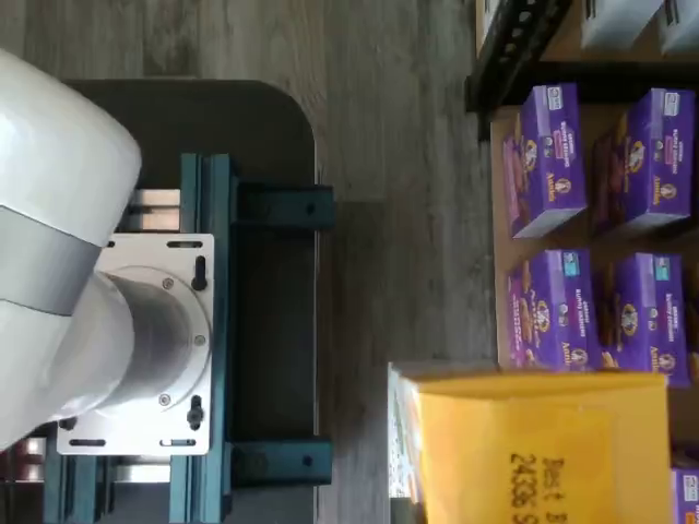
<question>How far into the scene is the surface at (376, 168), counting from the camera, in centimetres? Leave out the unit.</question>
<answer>100.9</answer>
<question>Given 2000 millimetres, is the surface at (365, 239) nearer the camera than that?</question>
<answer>yes</answer>
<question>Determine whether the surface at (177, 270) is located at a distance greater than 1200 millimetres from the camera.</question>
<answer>no</answer>
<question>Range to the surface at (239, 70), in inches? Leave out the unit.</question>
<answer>40.7</answer>
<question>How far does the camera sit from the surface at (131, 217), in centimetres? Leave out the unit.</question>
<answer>64.5</answer>
